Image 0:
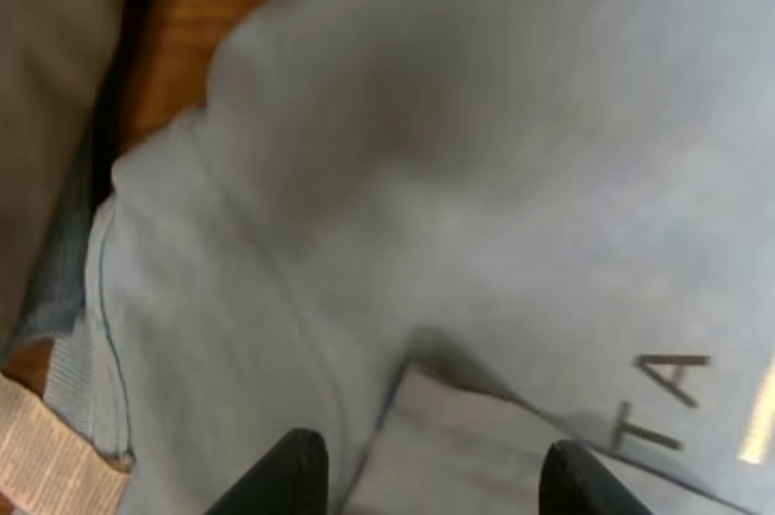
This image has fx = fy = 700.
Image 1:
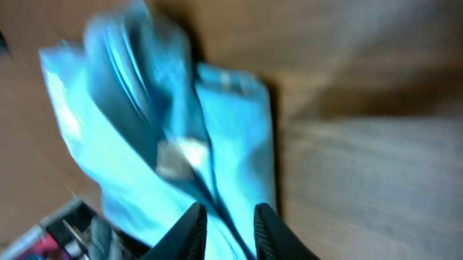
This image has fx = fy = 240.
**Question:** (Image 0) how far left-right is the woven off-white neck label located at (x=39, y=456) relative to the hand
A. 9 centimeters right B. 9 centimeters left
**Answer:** B.

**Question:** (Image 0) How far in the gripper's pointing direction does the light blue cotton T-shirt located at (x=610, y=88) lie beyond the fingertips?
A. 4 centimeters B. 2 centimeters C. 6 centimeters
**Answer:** C.

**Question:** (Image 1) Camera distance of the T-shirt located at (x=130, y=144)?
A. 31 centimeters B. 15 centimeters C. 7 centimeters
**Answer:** B.

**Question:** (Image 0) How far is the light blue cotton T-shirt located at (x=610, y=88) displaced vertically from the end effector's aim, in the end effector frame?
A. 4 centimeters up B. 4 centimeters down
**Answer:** A.

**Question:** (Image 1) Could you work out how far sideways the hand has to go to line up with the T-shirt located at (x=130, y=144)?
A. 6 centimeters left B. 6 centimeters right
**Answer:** A.

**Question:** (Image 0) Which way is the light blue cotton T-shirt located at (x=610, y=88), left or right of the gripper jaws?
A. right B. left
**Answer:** A.

